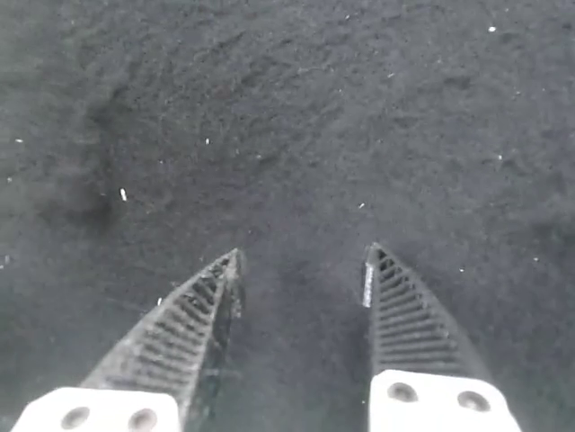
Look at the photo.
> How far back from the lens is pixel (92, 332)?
14.3 centimetres
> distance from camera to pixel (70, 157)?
14.5 centimetres
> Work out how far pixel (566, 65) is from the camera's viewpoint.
14.5 centimetres
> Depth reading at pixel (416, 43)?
14.6 centimetres
